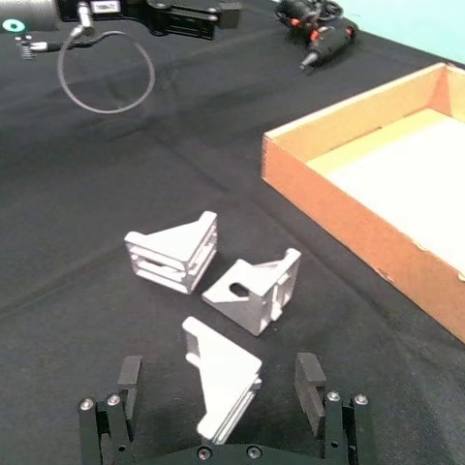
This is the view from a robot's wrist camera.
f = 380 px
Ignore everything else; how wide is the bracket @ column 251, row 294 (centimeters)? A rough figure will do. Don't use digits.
five centimetres
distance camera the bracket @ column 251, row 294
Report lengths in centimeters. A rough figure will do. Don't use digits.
eighteen centimetres
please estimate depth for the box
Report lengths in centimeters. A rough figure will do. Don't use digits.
thirty centimetres
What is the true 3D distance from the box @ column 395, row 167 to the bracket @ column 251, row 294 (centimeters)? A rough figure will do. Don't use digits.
twenty centimetres
